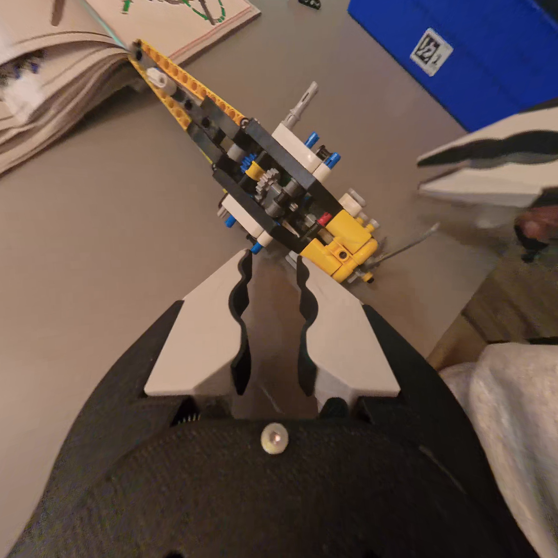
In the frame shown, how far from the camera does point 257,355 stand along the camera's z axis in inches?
5.89

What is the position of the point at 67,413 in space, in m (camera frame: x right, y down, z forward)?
(-0.103, 0.066, 0.114)

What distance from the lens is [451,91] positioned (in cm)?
30.6

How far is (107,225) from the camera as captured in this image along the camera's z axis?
0.147 metres

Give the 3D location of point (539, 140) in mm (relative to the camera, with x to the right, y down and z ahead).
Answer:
(178, -95, 160)

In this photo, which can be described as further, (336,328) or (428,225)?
(428,225)

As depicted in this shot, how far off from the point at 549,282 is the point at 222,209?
2.205m

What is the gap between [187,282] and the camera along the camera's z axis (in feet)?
0.495

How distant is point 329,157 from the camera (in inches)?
5.20

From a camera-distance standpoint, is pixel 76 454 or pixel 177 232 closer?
pixel 76 454

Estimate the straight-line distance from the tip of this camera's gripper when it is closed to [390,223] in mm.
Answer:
133

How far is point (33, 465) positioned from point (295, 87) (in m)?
0.341

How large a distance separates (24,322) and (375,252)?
0.237 meters

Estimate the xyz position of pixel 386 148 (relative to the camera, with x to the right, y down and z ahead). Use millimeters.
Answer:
(119, -144, 258)

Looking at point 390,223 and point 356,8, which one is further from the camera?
point 356,8

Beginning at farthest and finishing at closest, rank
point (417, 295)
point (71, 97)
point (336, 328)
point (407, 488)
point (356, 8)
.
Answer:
point (356, 8) → point (417, 295) → point (71, 97) → point (336, 328) → point (407, 488)

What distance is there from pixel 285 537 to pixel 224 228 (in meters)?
0.160

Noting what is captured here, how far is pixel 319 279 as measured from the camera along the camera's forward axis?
0.358ft

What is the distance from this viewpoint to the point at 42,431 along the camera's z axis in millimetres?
109

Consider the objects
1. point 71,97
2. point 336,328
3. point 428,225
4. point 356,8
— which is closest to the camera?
point 336,328

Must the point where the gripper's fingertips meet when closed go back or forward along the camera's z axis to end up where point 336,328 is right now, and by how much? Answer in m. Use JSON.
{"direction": "back", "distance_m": 0.070}

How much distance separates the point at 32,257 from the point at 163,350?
0.120 metres

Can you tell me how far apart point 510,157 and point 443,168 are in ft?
0.371

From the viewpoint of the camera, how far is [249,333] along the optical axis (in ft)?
0.501

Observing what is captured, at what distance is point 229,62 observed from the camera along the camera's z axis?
0.227 m

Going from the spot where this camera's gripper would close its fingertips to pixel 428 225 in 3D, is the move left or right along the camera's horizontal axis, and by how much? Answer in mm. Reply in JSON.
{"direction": "right", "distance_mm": 153}

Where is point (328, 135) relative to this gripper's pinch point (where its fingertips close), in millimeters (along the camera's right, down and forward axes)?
(50, -131, 84)
